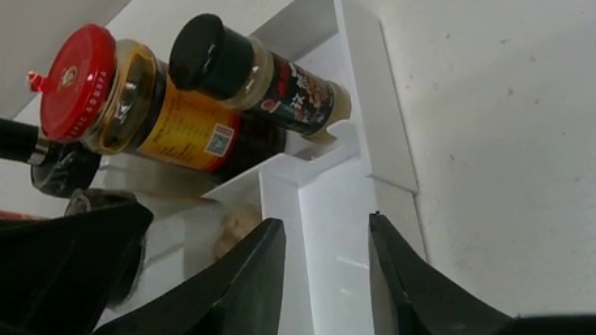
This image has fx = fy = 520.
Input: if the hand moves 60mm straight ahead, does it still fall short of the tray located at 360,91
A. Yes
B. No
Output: A
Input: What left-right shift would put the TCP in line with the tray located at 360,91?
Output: 15mm to the right
